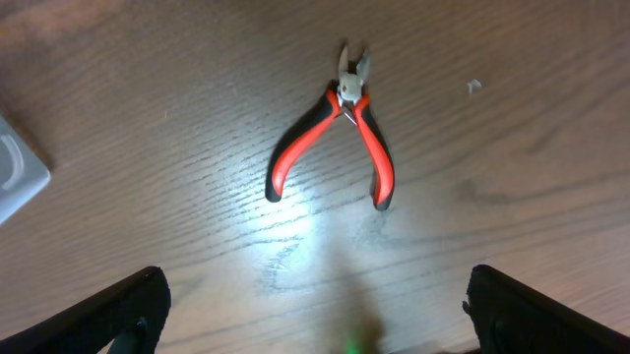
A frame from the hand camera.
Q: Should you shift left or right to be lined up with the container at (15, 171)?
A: Left, as far as I can tell.
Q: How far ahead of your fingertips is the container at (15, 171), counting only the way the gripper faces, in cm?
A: Around 11.1 centimetres to go.
